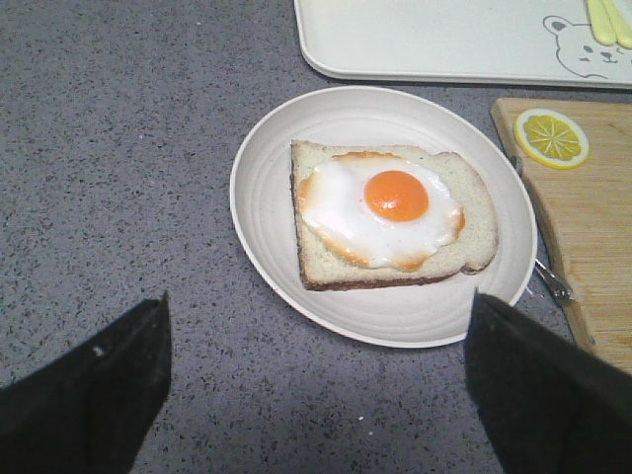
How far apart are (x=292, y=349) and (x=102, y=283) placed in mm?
114

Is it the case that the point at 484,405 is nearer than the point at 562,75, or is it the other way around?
the point at 484,405

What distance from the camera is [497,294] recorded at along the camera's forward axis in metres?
0.298

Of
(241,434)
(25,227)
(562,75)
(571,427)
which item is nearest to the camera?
(571,427)

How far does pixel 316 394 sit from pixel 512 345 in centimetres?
19.3

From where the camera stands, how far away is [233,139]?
0.352 m

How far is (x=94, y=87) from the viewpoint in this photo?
1.174 feet

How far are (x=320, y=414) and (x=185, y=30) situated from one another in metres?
0.321

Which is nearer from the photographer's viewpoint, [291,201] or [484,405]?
[484,405]

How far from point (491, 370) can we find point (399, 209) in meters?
0.216

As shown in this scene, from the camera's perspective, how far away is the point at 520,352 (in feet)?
0.278

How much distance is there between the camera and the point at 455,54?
0.448 metres

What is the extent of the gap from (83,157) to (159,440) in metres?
0.187

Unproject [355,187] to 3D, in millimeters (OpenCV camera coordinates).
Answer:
(25, -18, 312)

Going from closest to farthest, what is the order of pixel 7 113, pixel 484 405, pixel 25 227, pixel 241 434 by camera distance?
1. pixel 484 405
2. pixel 241 434
3. pixel 25 227
4. pixel 7 113

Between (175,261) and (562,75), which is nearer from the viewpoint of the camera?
(175,261)

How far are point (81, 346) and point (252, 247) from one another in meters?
0.203

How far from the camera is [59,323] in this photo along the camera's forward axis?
0.262 m

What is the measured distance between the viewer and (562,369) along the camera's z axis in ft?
0.247

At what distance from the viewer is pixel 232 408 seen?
0.251 metres

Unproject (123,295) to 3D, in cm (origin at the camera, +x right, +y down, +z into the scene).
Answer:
(-10.9, 4.6, 27.5)

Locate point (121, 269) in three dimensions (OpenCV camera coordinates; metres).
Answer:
(-0.114, 0.032, 0.284)

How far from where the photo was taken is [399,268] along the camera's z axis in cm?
29.1
